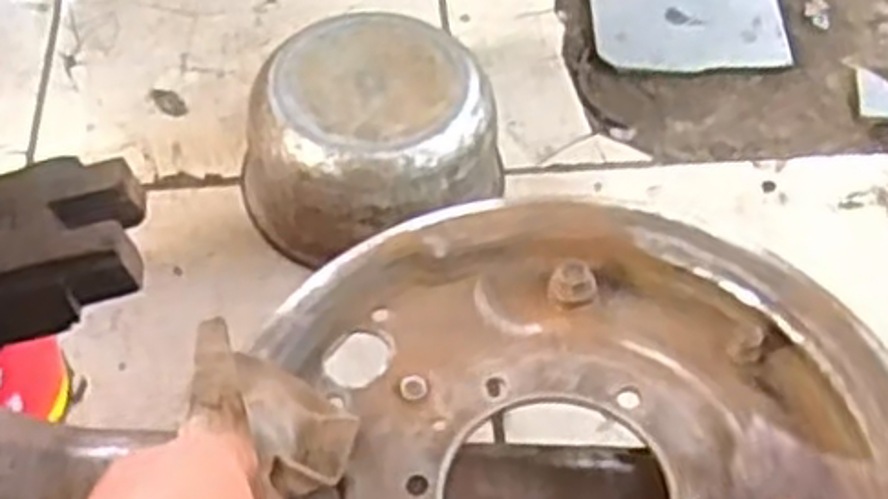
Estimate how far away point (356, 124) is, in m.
0.94
